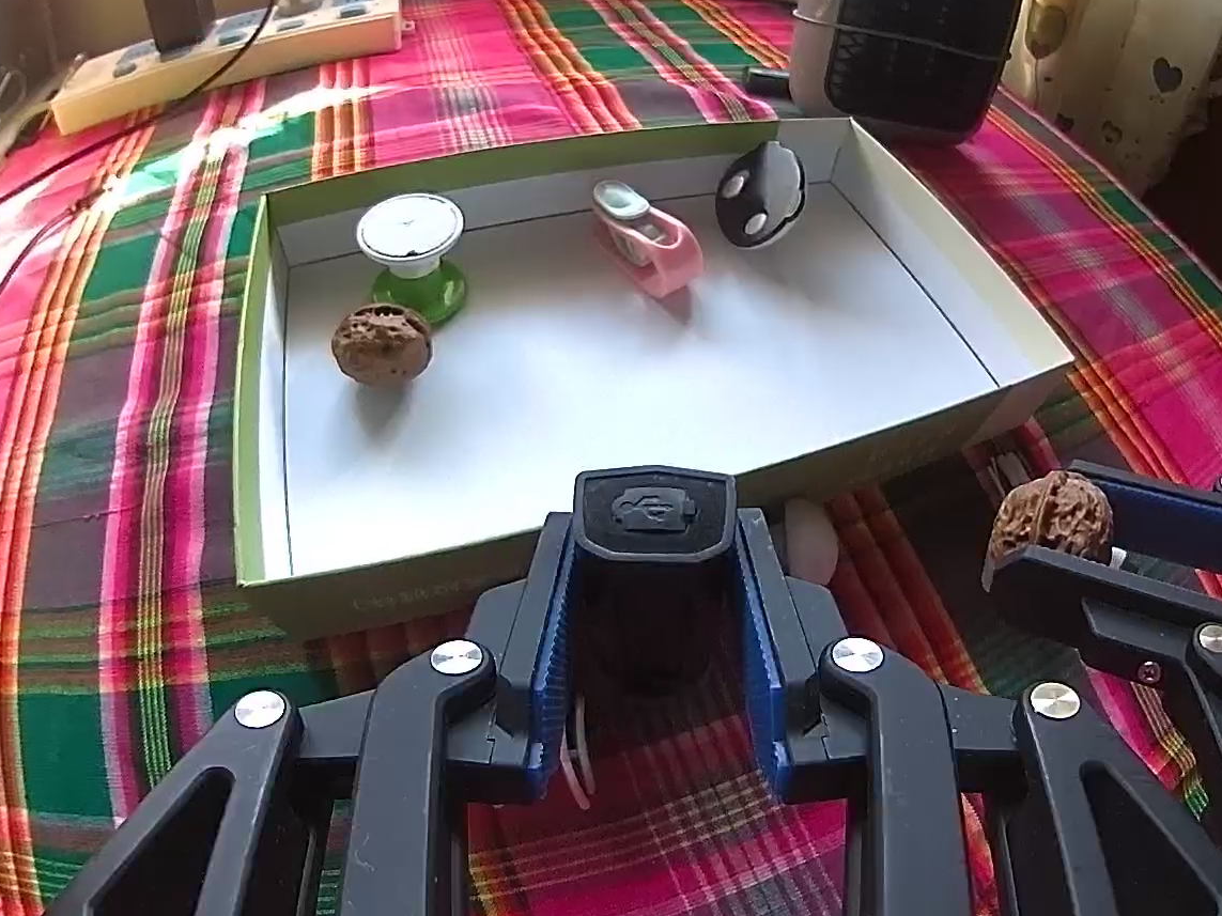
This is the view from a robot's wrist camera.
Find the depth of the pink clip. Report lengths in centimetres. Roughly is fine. 22 cm
